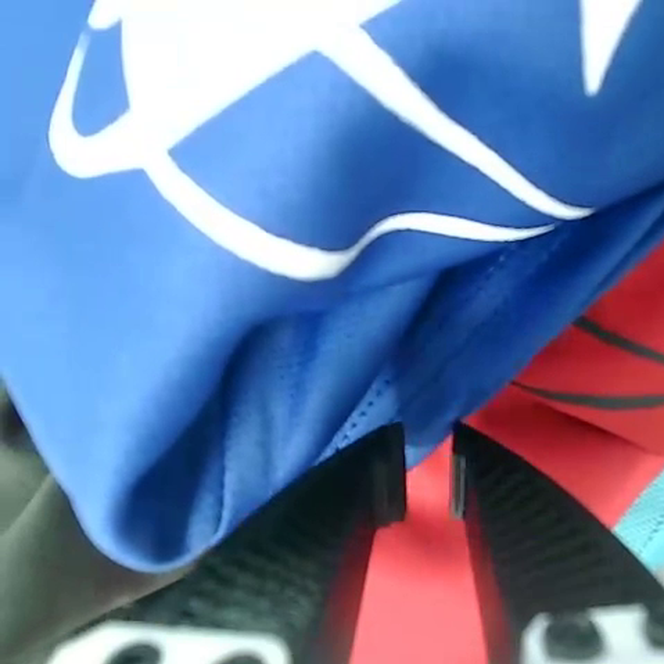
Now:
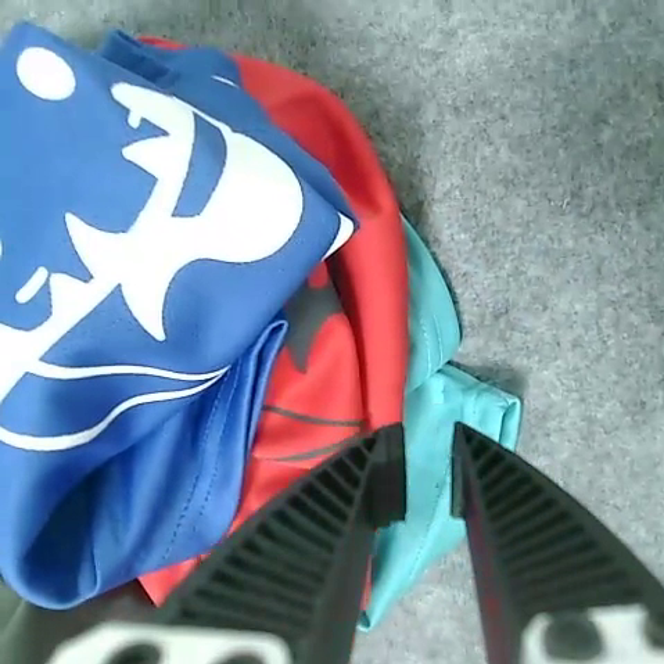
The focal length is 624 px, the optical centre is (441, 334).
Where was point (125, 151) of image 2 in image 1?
out of view
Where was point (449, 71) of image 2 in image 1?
out of view
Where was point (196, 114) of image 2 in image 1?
out of view
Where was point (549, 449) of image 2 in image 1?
out of view
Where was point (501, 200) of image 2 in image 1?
out of view
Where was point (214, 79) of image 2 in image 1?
out of view
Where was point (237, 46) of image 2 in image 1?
out of view
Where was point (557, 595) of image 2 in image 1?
on the gripper
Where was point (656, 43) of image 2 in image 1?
out of view
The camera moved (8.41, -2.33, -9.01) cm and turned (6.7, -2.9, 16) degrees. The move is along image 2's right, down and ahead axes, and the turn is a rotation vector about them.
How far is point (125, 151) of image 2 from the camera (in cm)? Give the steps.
Same point in image 1: out of view, so can't triangulate
Depth ≈ 14.7 cm
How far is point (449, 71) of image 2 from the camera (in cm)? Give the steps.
Same point in image 1: out of view, so can't triangulate
Depth ≈ 23.7 cm
